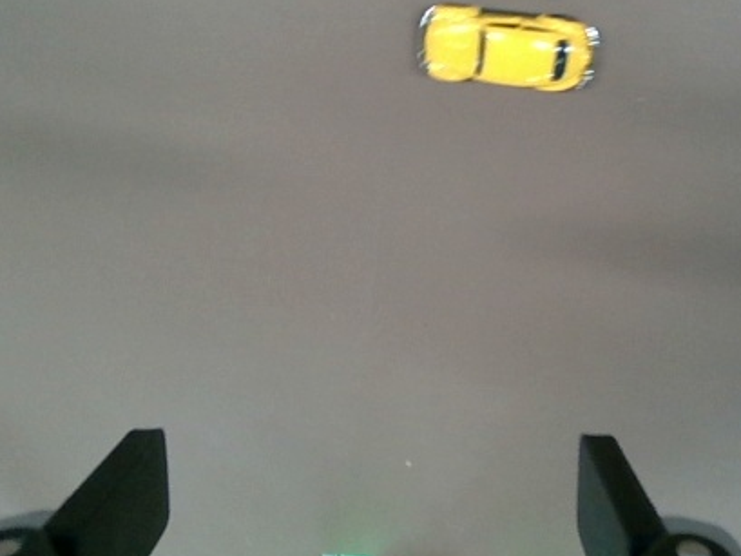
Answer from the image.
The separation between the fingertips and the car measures 311 millimetres.
